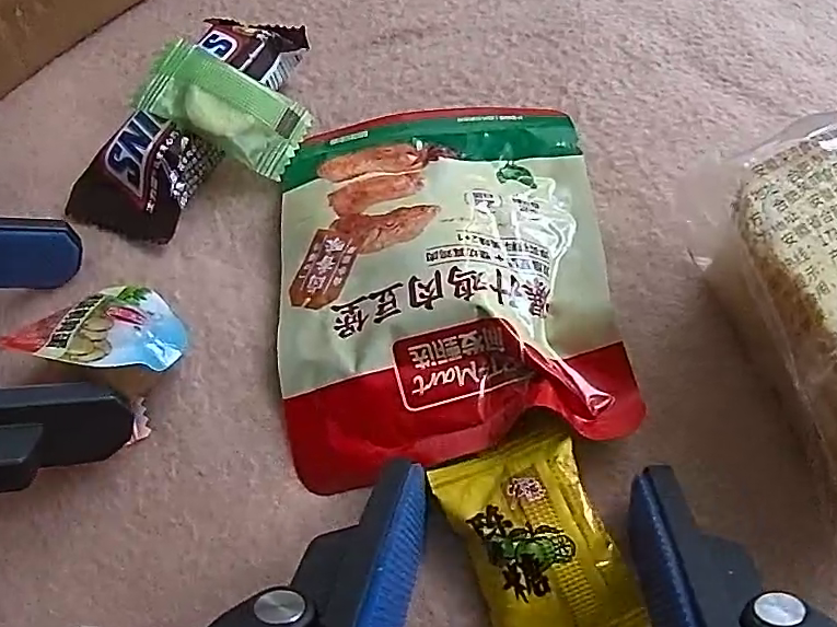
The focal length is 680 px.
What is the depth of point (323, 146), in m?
0.167
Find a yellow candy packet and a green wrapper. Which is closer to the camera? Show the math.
Yellow candy packet: pixel (556, 583), depth ~ 10.6 cm
Green wrapper: pixel (190, 90), depth ~ 15.1 cm
Compare the depths: 10.6 < 15.1
Closer: yellow candy packet
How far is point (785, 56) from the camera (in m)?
0.197
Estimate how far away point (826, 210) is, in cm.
11.6
